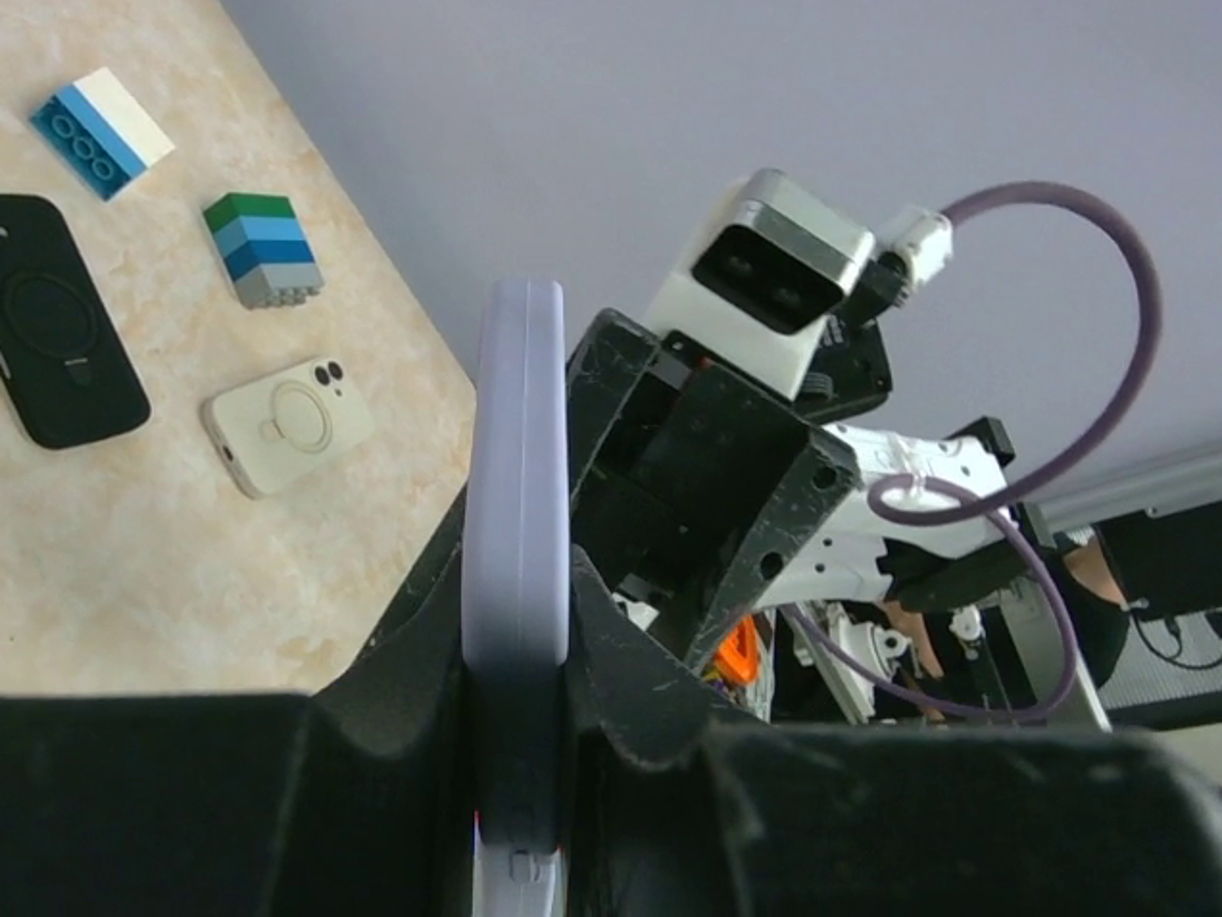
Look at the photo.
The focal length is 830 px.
### Can you tell me which is farther away, the dark phone seen at (x=2, y=235) or the white case seen at (x=291, y=418)?
The white case.

### How wide does the white case seen at (x=291, y=418) measure, in millimetres?
Approximately 75mm.

### For the log: distance between the white case seen at (x=291, y=418) and the dark phone seen at (x=2, y=235), in millimetres?
Approximately 212mm.

